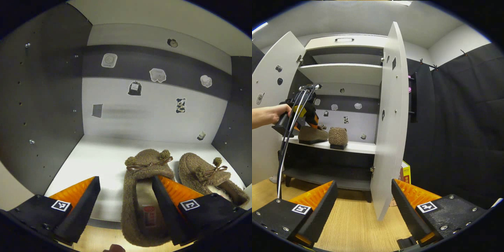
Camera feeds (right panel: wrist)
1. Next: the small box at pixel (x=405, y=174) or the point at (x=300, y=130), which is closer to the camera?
the point at (x=300, y=130)
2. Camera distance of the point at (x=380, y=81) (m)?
0.678 m
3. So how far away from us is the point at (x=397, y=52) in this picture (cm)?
23.5 cm
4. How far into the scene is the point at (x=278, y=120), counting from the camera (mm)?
216 mm
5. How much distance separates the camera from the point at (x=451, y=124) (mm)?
812 mm
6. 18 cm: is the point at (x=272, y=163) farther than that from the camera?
yes
